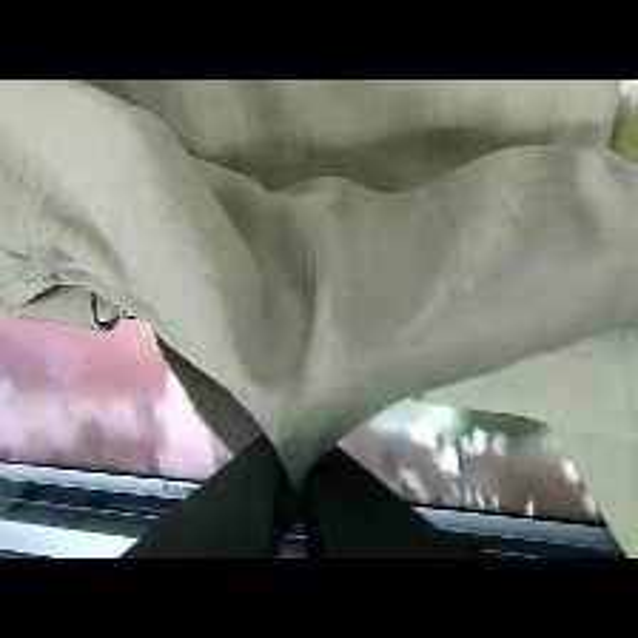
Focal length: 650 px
Compute the depth of the surface at [394, 448] in camera coordinates. Answer in cm.
35.2 cm
77 cm — is the surface at [75, 405] closer than that to the camera? (yes/no)
yes
Which one is closer up, the surface at [511, 417] or the surface at [172, 385]?
the surface at [511, 417]
